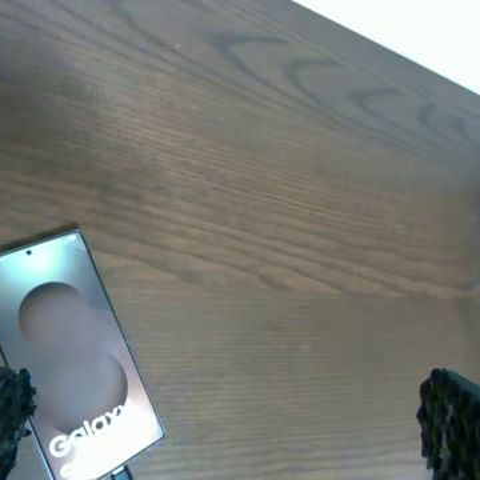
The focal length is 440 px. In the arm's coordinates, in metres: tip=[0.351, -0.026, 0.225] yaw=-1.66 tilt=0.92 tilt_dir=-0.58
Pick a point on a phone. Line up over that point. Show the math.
Phone: pixel (44, 300)
Going straight down, the gripper lands at: (42, 385)
Error right in the picture ≈ -0.006 m
Error up in the picture ≈ 0.054 m
Picture right, in the arm's axes = (cos(yaw), sin(yaw)) = (cos(-1.66), sin(-1.66)) = (-0.089, -0.996)
Picture up, in the arm's axes = (-sin(yaw), cos(yaw)) = (0.996, -0.089)
Move = error right * picture right + error up * picture up = -0.006 * (-0.089, -0.996) + 0.054 * (0.996, -0.089) = (0.054, 0.001) m
Target = tip + move = (0.351, -0.026) + (0.054, 0.001) = (0.405, -0.025) m
Length of the move = sqrt(0.054^2 + 0.001^2) = 0.054 m
Lined up before the move (within 0.02 m)? 0.054 >= 0.02, so no
